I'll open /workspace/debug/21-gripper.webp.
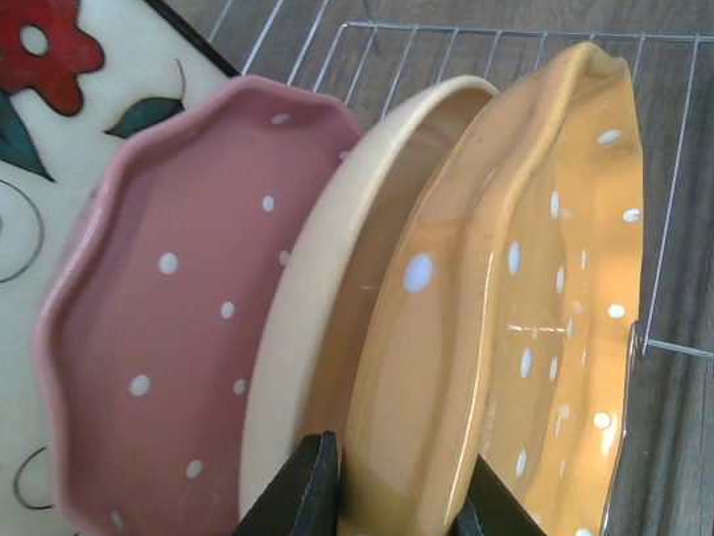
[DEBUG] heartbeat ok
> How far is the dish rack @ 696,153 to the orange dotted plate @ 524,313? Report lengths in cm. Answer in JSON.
{"value_cm": 22.3}
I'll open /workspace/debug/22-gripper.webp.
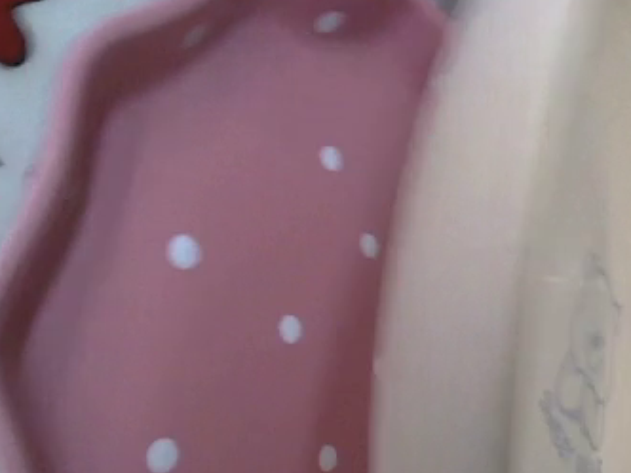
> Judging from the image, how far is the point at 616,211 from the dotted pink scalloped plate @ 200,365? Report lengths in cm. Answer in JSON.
{"value_cm": 9.3}
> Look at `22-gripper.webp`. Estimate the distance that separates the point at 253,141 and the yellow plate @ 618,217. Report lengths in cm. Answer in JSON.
{"value_cm": 8.2}
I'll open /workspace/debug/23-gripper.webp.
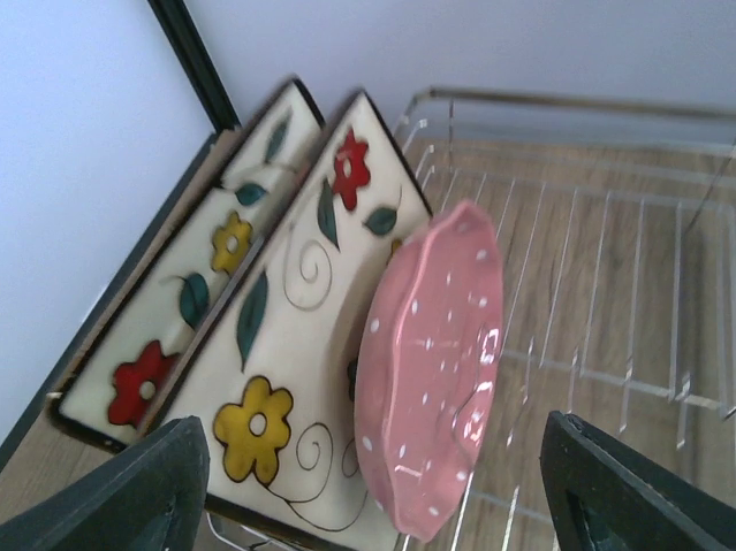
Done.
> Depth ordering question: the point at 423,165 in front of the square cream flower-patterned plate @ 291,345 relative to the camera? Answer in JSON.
{"value": false}
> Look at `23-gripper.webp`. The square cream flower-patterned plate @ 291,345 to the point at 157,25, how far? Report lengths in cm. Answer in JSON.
{"value_cm": 53.9}
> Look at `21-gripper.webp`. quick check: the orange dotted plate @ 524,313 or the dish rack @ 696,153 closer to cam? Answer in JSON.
{"value": "orange dotted plate"}
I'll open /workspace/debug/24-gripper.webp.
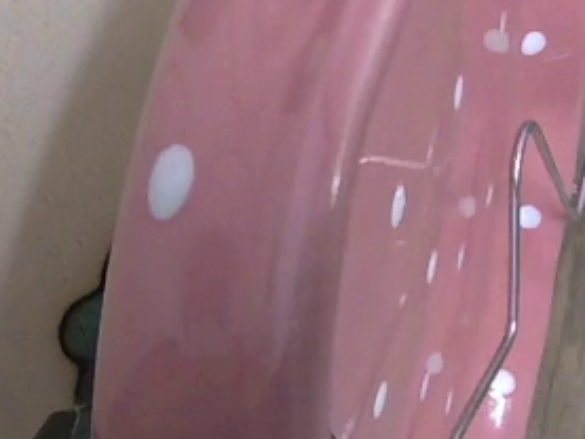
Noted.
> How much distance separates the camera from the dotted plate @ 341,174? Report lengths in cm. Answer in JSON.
{"value_cm": 6.5}
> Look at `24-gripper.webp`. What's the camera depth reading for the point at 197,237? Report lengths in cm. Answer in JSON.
{"value_cm": 6.8}
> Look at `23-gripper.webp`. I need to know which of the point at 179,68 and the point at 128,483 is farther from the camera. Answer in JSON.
{"value": "point at 179,68"}
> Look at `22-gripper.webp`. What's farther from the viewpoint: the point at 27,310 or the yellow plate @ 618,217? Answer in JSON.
{"value": "yellow plate @ 618,217"}
